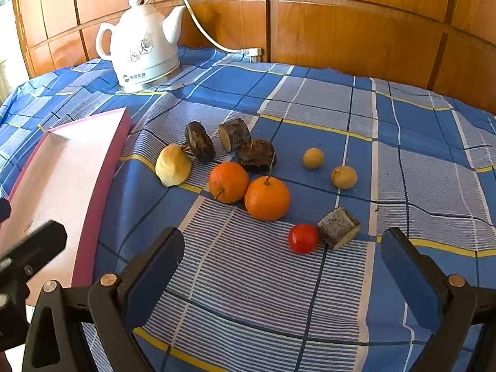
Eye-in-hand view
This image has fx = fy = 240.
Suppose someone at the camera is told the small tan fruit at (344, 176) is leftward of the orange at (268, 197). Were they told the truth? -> No
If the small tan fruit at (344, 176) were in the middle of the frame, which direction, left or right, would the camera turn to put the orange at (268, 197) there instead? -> Left
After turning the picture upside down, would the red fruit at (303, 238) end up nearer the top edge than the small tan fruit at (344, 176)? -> Yes
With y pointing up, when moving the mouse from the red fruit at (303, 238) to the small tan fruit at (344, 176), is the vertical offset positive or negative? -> Positive
